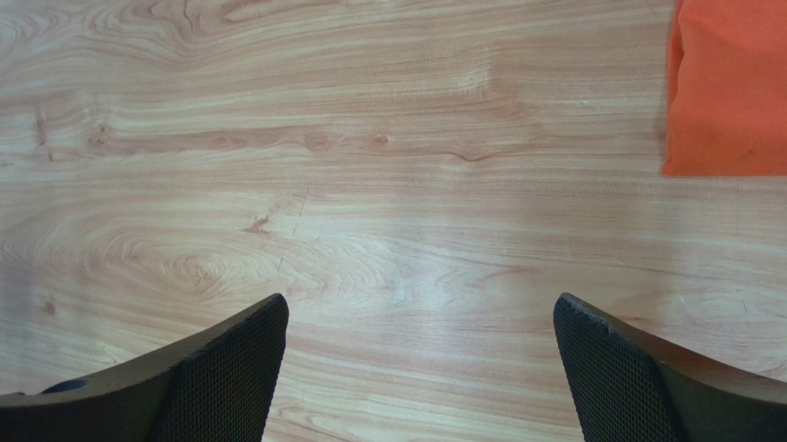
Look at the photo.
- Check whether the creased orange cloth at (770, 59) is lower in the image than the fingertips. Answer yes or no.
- No.
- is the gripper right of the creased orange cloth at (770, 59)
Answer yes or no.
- No.
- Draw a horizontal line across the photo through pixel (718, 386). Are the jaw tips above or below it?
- In the photo, the jaw tips are above pixel (718, 386).
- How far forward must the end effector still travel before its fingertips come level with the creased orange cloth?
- Something like 10 centimeters.
